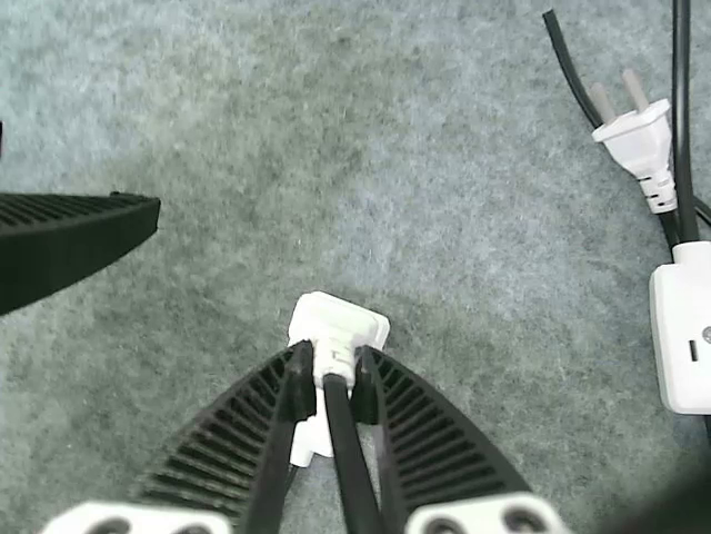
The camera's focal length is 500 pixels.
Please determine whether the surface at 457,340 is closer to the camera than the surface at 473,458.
no

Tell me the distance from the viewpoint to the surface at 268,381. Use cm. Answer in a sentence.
By my estimate, the surface at 268,381 is 11.3 cm from the camera.

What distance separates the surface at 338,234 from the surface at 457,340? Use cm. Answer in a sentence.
The surface at 457,340 lies at a distance from the surface at 338,234 of about 5.9 cm.

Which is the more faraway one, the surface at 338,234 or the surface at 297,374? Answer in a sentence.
Of the surface at 338,234 and the surface at 297,374, the more remote from the camera is the surface at 338,234.

